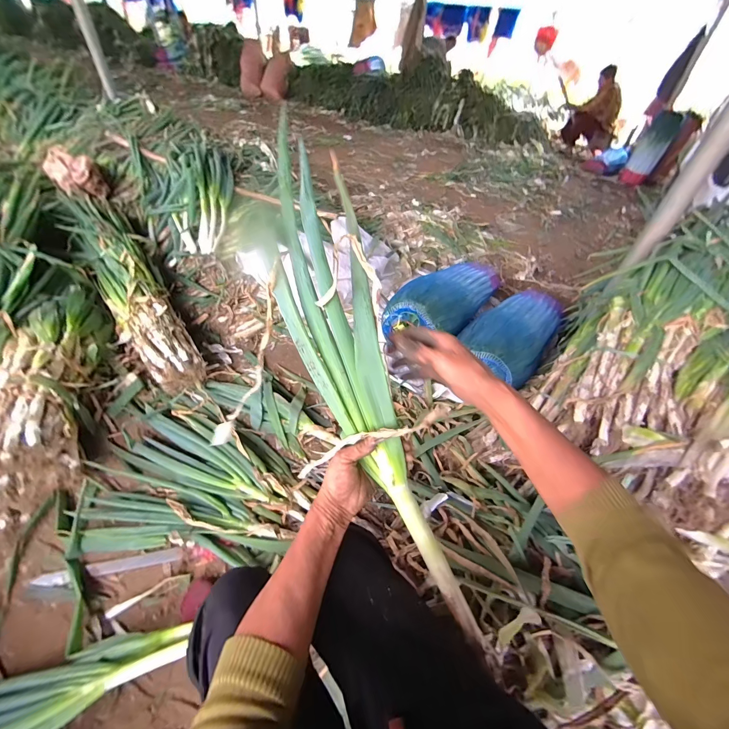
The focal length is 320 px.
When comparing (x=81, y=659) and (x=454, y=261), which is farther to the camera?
(x=454, y=261)

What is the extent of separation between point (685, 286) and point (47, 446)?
1.691m

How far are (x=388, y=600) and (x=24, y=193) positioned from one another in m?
1.698

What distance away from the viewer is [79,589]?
2.384 feet

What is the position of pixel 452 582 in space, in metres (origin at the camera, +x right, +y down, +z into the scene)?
(0.118, 0.292, 0.431)

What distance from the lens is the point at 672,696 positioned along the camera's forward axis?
0.223m

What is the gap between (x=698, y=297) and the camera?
826 mm

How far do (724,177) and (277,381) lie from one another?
8.055 ft

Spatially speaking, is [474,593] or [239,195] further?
[239,195]

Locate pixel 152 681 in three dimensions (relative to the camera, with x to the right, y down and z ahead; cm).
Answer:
(-42.3, 63.4, 64.1)

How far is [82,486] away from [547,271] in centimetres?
226.9

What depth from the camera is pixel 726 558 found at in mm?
613

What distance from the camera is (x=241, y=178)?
159.0cm

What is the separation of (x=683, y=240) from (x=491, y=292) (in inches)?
26.97

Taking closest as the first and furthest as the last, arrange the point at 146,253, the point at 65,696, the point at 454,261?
the point at 65,696 → the point at 146,253 → the point at 454,261

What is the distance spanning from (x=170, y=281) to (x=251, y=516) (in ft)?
3.192

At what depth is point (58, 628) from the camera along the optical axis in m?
0.679

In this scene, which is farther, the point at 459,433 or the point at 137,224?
the point at 137,224

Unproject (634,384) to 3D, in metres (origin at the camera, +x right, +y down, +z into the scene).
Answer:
(0.662, 0.048, 0.786)

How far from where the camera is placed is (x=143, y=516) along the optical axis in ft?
2.726

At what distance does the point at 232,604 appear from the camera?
36.5 centimetres

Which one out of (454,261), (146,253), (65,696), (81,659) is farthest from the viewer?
(454,261)

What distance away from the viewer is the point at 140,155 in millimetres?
1614
